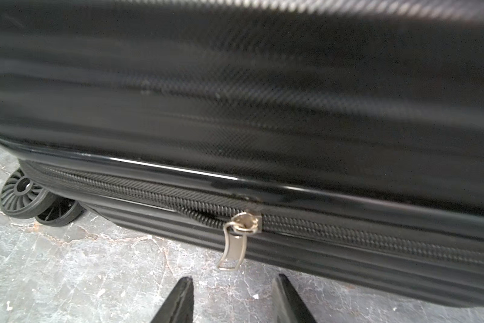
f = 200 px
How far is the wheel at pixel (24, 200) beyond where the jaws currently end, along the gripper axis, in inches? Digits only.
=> 3.5
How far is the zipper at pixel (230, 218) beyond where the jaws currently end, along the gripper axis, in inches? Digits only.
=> 0.7
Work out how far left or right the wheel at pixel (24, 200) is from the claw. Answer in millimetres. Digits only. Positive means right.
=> -187
